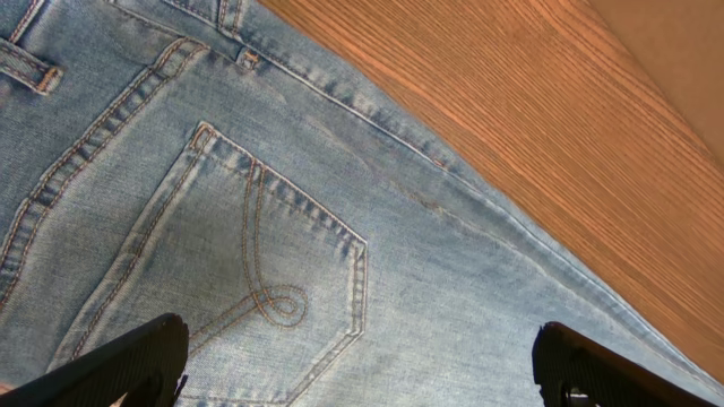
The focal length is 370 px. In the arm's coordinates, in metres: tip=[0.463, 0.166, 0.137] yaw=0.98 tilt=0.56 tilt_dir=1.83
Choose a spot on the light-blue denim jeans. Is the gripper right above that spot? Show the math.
Light-blue denim jeans: pixel (232, 196)
Going straight down, the gripper lands at: (273, 247)
Offset right in the picture ~ -0.024 m
Offset up in the picture ~ 0.032 m
Picture right, in the arm's axes = (cos(yaw), sin(yaw)) = (cos(0.98), sin(0.98)) = (0.557, 0.830)
Picture up, in the arm's axes = (-sin(yaw), cos(yaw)) = (-0.830, 0.557)
Move = offset right * picture right + offset up * picture up = -0.024 * (0.557, 0.830) + 0.032 * (-0.830, 0.557) = (-0.040, -0.002) m
Target = tip + move = (0.463, 0.166) + (-0.040, -0.002) = (0.423, 0.164) m
Length of the move = sqrt((-0.040)**2 + (-0.002)**2) = 0.040 m
Lined up (within 0.02 m)? 0.040 >= 0.02, so no
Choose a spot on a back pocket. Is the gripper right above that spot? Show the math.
Back pocket: pixel (242, 259)
Going straight down, the gripper lands at: (273, 247)
Offset right in the picture ~ -0.019 m
Offset up in the picture ~ -0.006 m
Picture right, in the arm's axes = (cos(yaw), sin(yaw)) = (cos(0.98), sin(0.98)) = (0.557, 0.830)
Picture up, in the arm's axes = (-sin(yaw), cos(yaw)) = (-0.830, 0.557)
Move = offset right * picture right + offset up * picture up = -0.019 * (0.557, 0.830) + (-0.006) * (-0.830, 0.557) = (-0.006, -0.019) m
Target = tip + move = (0.463, 0.166) + (-0.006, -0.019) = (0.457, 0.147) m
Length of the move = sqrt((-0.006)**2 + (-0.019)**2) = 0.01992 m
Lined up (within 0.02 m)? 0.01992 < 0.02, so yes
